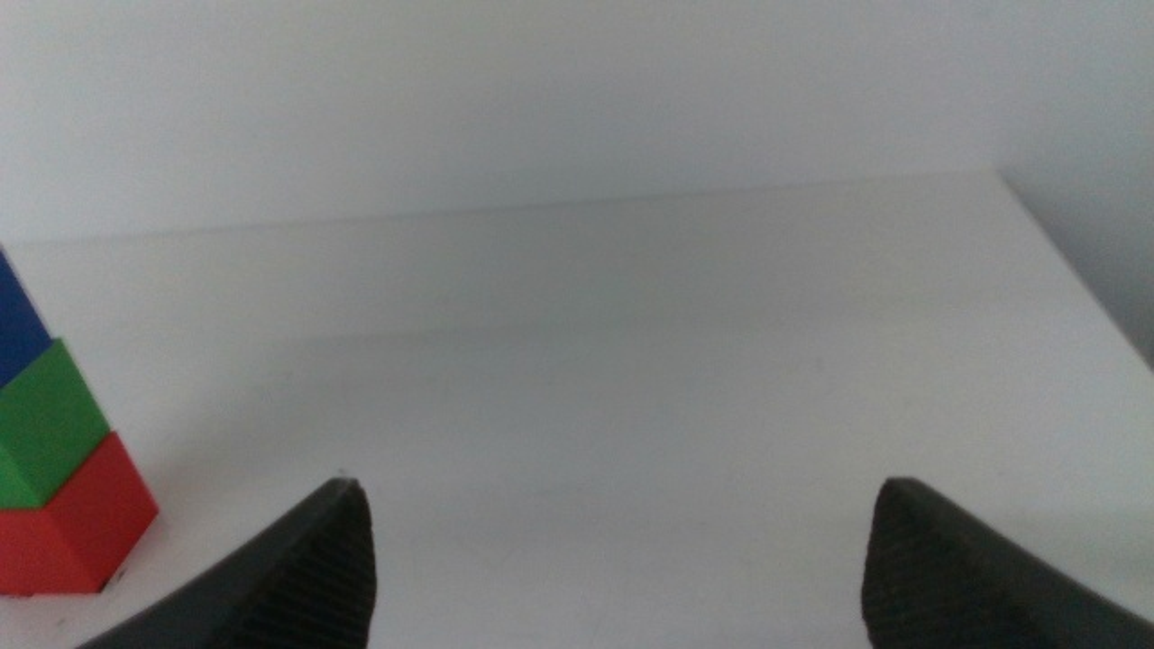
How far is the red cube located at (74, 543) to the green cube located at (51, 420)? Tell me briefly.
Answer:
The distance is about 52 millimeters.
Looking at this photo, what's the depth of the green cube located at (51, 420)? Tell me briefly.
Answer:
Roughly 339 millimeters from the viewpoint.
